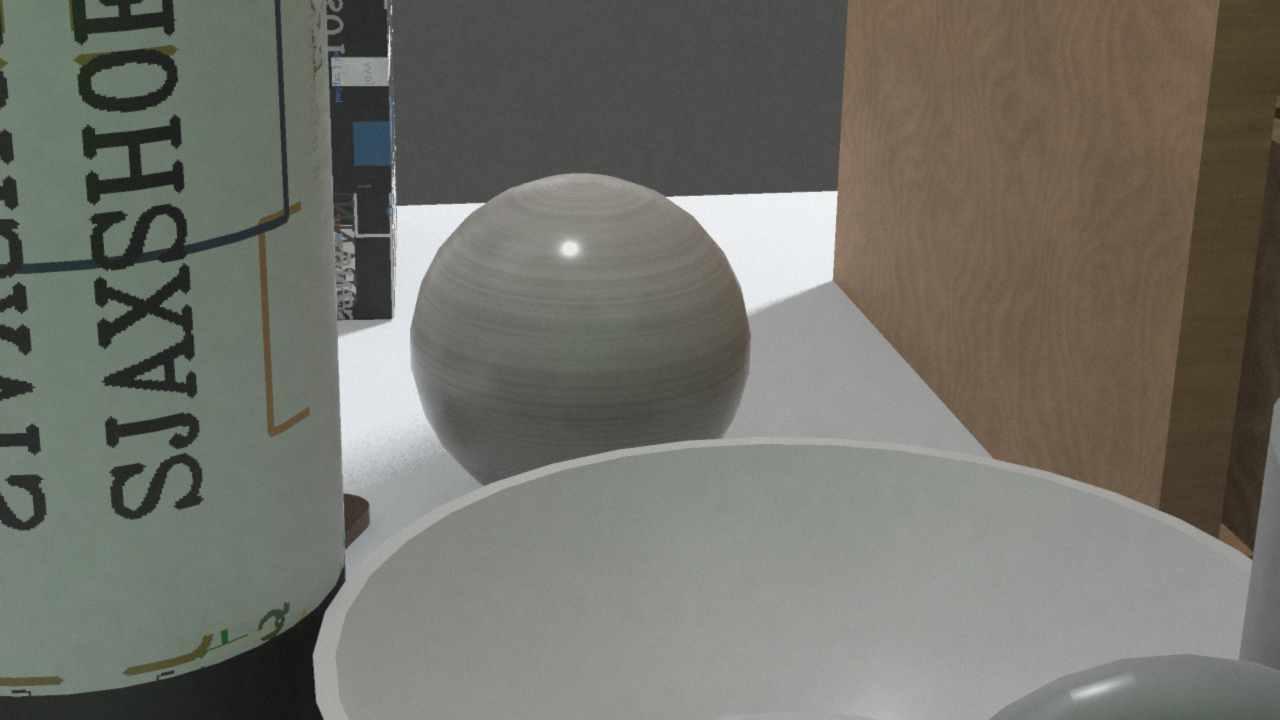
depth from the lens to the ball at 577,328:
378 mm
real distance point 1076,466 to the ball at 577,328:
102 mm
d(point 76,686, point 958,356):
244 mm
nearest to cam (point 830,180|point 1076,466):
point 1076,466
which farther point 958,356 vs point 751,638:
point 958,356
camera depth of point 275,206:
267 mm
